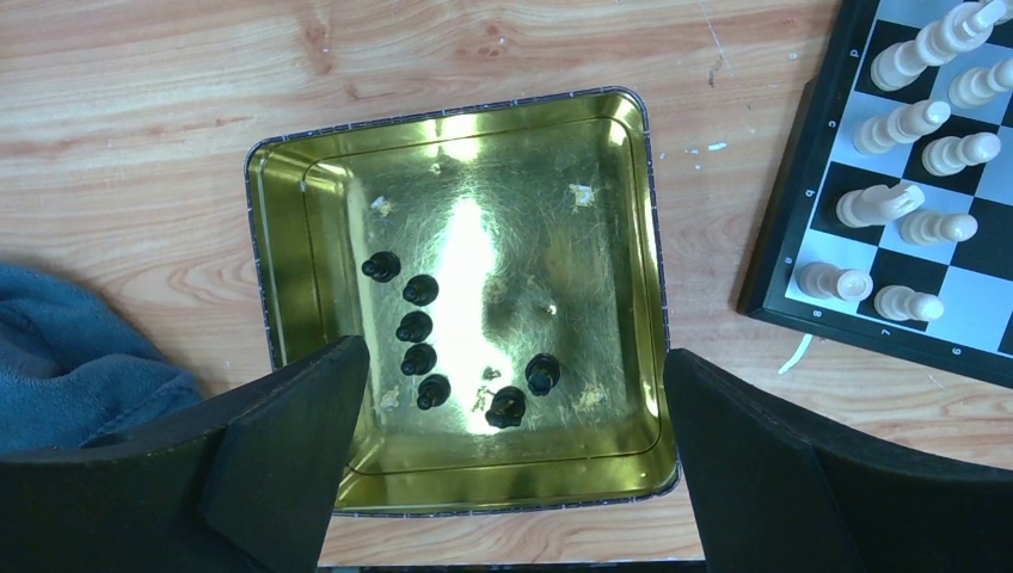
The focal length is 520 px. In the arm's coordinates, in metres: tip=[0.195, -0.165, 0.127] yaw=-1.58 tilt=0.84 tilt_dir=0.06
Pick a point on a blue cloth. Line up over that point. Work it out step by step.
Blue cloth: pixel (90, 382)
Going straight down, the gripper lands at: (534, 321)
Gap right in the picture ≈ -0.210 m
Gap up in the picture ≈ -0.032 m
Picture right, in the arm's axes = (cos(yaw), sin(yaw)) = (cos(-1.58), sin(-1.58)) = (-0.009, -1.000)
Picture up, in the arm's axes = (-sin(yaw), cos(yaw)) = (1.000, -0.009)
Move = gap right * picture right + gap up * picture up = -0.210 * (-0.009, -1.000) + (-0.032) * (1.000, -0.009) = (-0.030, 0.210) m
Target = tip + move = (0.195, -0.165) + (-0.030, 0.210) = (0.165, 0.045) m
Distance to move = sqrt((-0.030)^2 + 0.210^2) = 0.212 m
Lined up to begin with (within 0.02 m)? 0.212 >= 0.02, so no
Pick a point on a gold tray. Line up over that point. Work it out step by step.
Gold tray: pixel (497, 191)
Going straight down, the gripper lands at: (534, 321)
Gap right in the picture ≈ -0.020 m
Gap up in the picture ≈ 0.065 m
Picture right, in the arm's axes = (cos(yaw), sin(yaw)) = (cos(-1.58), sin(-1.58)) = (-0.009, -1.000)
Picture up, in the arm's axes = (-sin(yaw), cos(yaw)) = (1.000, -0.009)
Move = gap right * picture right + gap up * picture up = -0.020 * (-0.009, -1.000) + 0.065 * (1.000, -0.009) = (0.065, 0.019) m
Target = tip + move = (0.195, -0.165) + (0.065, 0.019) = (0.260, -0.146) m
Distance to move = sqrt(0.065^2 + 0.019^2) = 0.068 m
Lined up to begin with (within 0.02 m)? 0.068 >= 0.02, so no
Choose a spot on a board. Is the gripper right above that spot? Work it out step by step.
Board: pixel (962, 343)
Going straight down, the gripper lands at: (534, 321)
Gap right in the picture ≈ 0.194 m
Gap up in the picture ≈ -0.004 m
Picture right, in the arm's axes = (cos(yaw), sin(yaw)) = (cos(-1.58), sin(-1.58)) = (-0.009, -1.000)
Picture up, in the arm's axes = (-sin(yaw), cos(yaw)) = (1.000, -0.009)
Move = gap right * picture right + gap up * picture up = 0.194 * (-0.009, -1.000) + (-0.004) * (1.000, -0.009) = (-0.006, -0.194) m
Target = tip + move = (0.195, -0.165) + (-0.006, -0.194) = (0.189, -0.359) m
Distance to move = sqrt((-0.006)^2 + (-0.194)^2) = 0.194 m
Lined up (within 0.02 m)? 0.194 >= 0.02, so no
